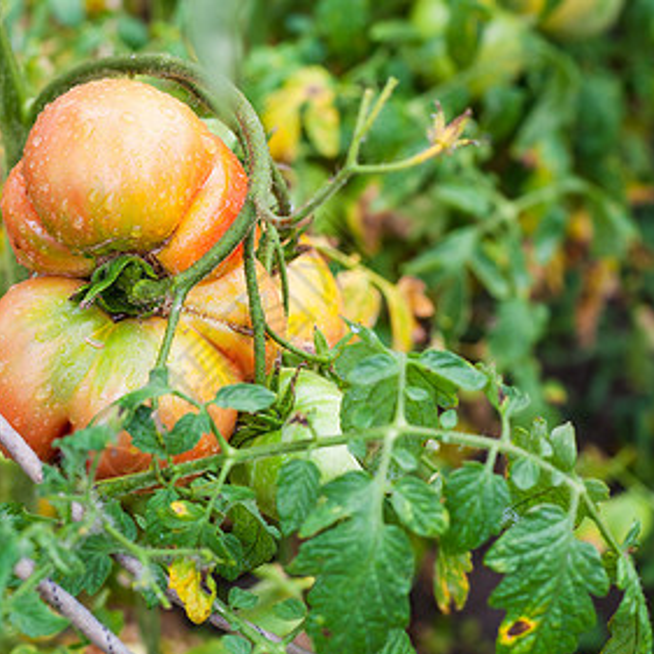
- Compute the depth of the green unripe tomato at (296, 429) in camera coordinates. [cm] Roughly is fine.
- 45 centimeters
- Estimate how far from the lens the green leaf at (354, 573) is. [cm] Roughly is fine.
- 39 centimeters
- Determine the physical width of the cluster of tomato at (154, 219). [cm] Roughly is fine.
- 12 centimeters
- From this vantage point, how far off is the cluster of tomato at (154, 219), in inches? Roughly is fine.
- 18 inches
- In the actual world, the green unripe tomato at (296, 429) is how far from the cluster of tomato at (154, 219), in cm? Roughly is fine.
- 8 centimeters
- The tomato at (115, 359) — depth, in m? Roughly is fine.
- 0.46 meters
